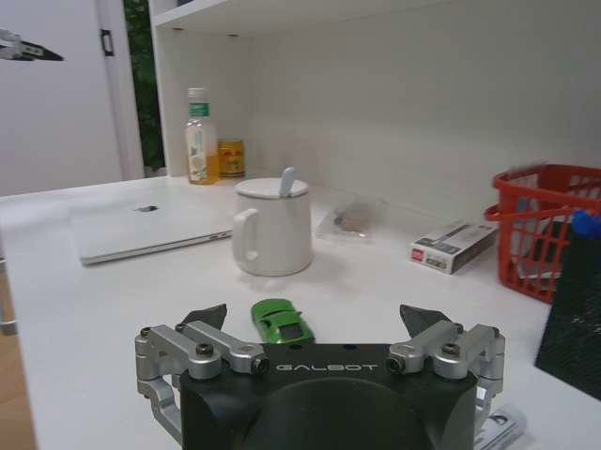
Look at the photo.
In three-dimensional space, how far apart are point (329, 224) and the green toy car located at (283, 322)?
10.8 inches.
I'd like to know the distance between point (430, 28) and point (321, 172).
13.1 inches.
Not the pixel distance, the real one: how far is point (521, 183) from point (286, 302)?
12.3 inches.
